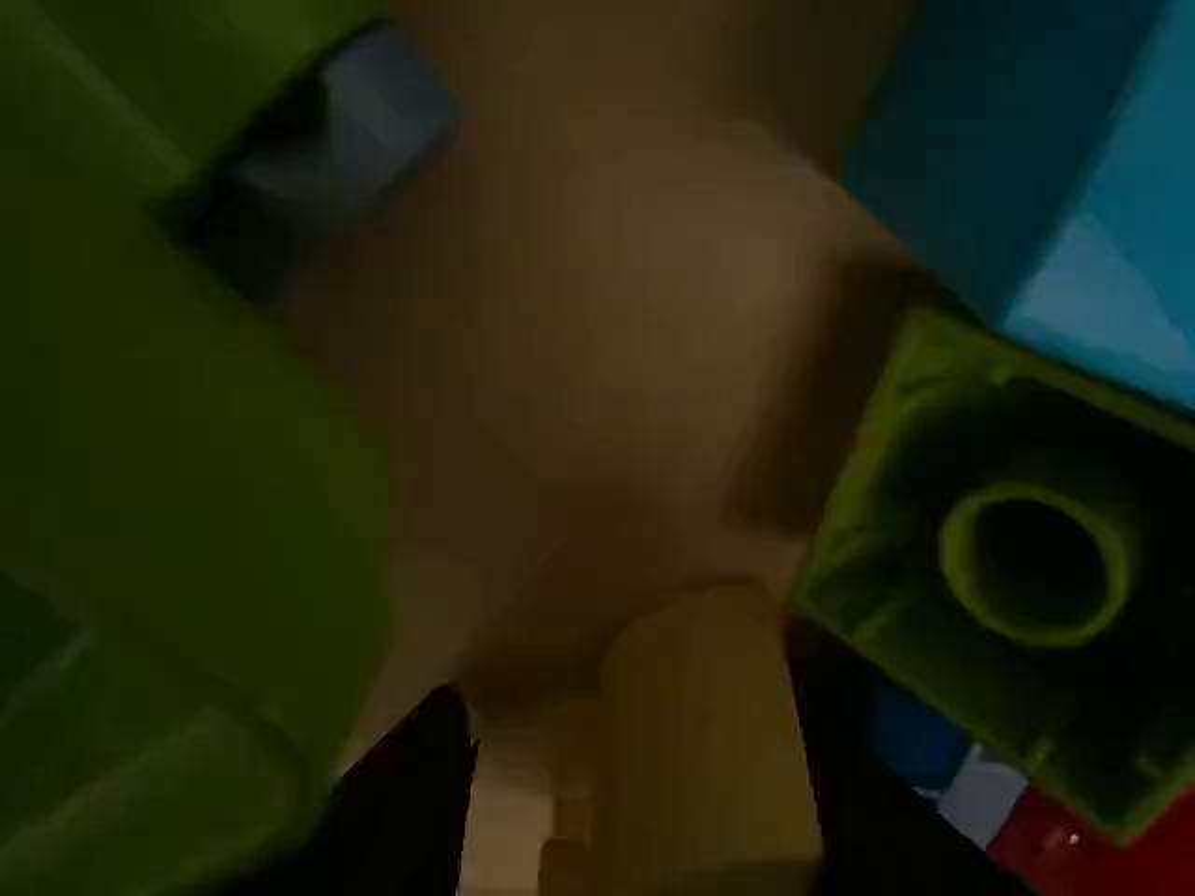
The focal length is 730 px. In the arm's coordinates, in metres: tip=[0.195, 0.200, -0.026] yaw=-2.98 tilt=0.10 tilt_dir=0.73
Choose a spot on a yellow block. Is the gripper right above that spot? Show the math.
Yellow block: pixel (708, 749)
Spot straight below the gripper: (617, 719)
Error right in the picture: about 0.010 m
Error up in the picture: about 0.020 m (as if seen from straight overhead; perspective puts the point's pixel below the landing spot)
Picture right, in the arm's axes = (cos(yaw), sin(yaw)) = (cos(-2.98), sin(-2.98)) = (-0.987, -0.161)
Picture up, in the arm's axes = (-sin(yaw), cos(yaw)) = (0.161, -0.987)
Move = error right * picture right + error up * picture up = 0.010 * (-0.987, -0.161) + 0.020 * (0.161, -0.987) = (-0.007, -0.021) m
New position = tip + move = (0.195, 0.200) + (-0.007, -0.021) = (0.188, 0.179) m
Length of the move = sqrt((-0.007)^2 + (-0.021)^2) = 0.022 m
Lined up (within 0.02 m)? 0.022 >= 0.02, so no
